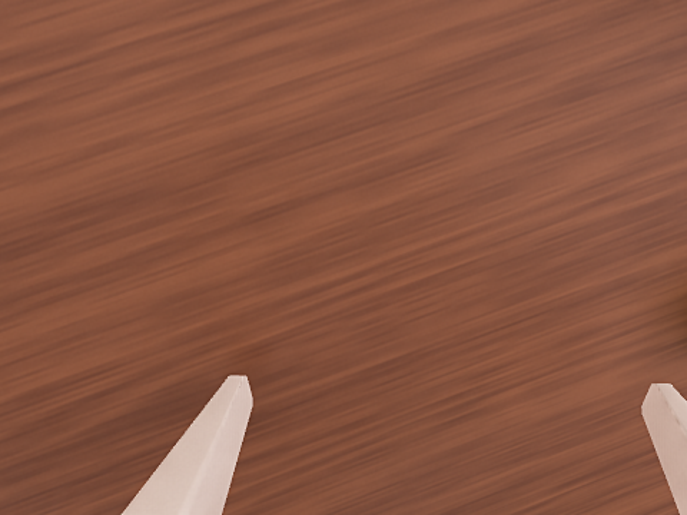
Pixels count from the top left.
What is the separation between the fingertips and point column 225, row 173?
A) 14.5 cm B) 7.7 cm
Answer: B
What distance separates point column 676, row 311 from the camera?
A) 1.6 cm B) 3.4 cm C) 15.2 cm D) 7.2 cm
Answer: C
How much lateral travel brings the tool tip in line with point column 676, row 311?
A) 7.0 cm to the left B) 7.0 cm to the right
Answer: B
